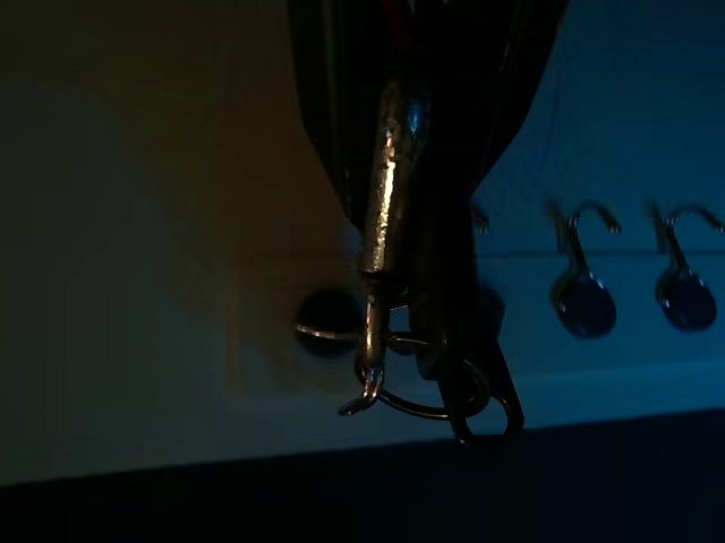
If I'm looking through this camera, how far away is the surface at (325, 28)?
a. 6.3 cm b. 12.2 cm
a. 6.3 cm
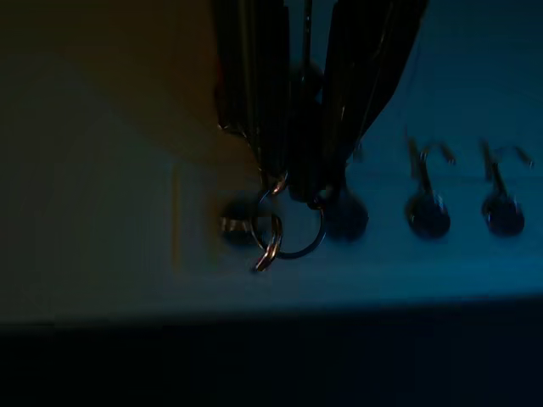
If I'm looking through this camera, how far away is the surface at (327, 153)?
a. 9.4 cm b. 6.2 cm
a. 9.4 cm
